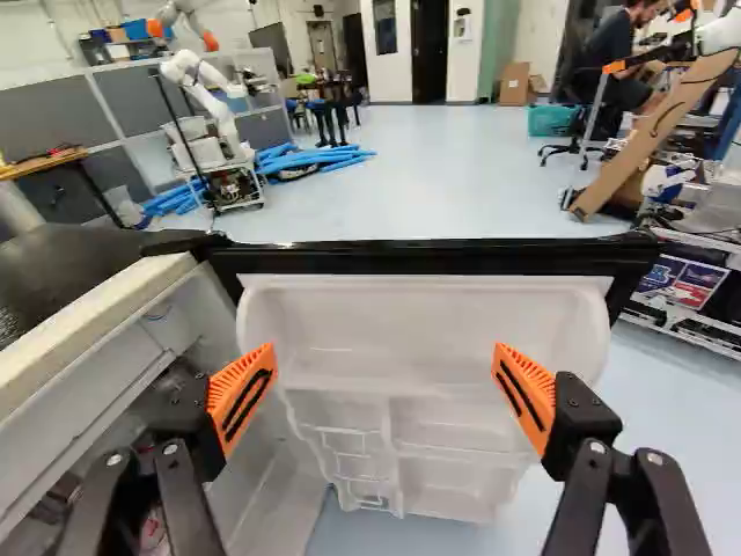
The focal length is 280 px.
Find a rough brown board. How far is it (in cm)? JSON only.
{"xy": [595, 191], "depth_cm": 170.7}
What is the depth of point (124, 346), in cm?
33.7
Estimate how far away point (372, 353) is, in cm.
36.0
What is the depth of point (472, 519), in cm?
67.1
